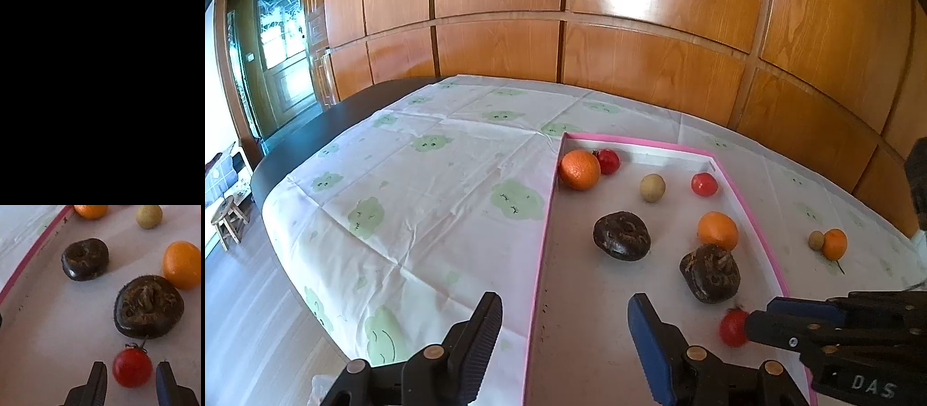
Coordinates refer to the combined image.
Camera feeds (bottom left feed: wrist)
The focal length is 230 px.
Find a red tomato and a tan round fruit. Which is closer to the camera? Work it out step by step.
Red tomato: pixel (132, 368), depth ≈ 13.8 cm
Tan round fruit: pixel (149, 215), depth ≈ 20.7 cm
Compare the depths: 13.8 < 20.7
Answer: red tomato
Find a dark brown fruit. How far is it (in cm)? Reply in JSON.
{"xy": [149, 308], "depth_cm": 15.0}
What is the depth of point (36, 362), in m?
0.18
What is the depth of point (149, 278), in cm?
16.0
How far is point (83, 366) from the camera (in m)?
0.17
